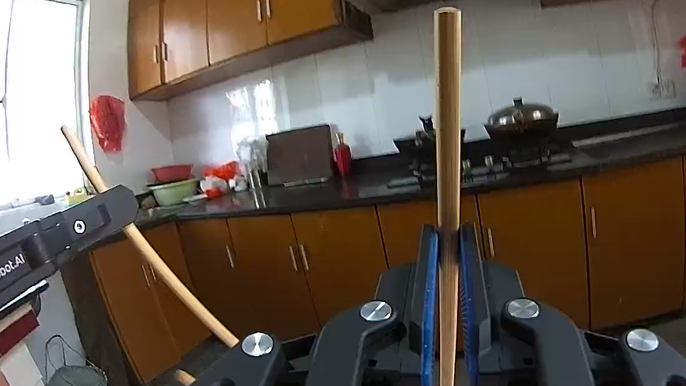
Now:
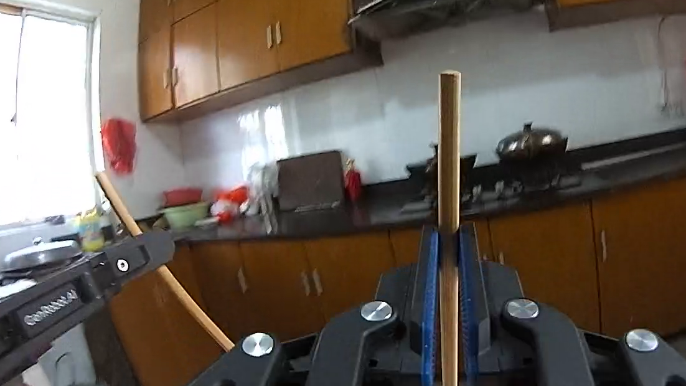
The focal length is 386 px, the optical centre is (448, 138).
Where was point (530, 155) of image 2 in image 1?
[520, 130]
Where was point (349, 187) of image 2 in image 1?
[338, 161]
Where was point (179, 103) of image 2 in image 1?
[168, 79]
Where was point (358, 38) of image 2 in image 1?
[348, 12]
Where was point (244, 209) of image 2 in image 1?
[233, 185]
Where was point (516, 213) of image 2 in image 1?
[505, 188]
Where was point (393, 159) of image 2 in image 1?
[382, 133]
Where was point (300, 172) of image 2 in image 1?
[288, 147]
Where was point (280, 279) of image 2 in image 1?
[267, 255]
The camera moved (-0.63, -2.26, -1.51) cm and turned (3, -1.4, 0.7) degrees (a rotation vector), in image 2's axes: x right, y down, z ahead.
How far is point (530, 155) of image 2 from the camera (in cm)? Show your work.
Same point in image 1: (520, 130)
Lens distortion: small
Without the rotation = (520, 130) rotated by (-3, 1.4, -0.7) degrees = (530, 149)
Disparity in y = 149 − 155 = -6 px, too small to triangulate
Depth by eye ≈ 153.6 cm
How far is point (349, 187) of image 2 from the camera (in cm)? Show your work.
Same point in image 1: (338, 161)
Lens distortion: small
Without the rotation = (338, 161) rotated by (-3, 1.4, -0.7) degrees = (348, 182)
Disparity in y = 182 − 187 = -5 px, too small to triangulate
Depth by eye ≈ 198.0 cm
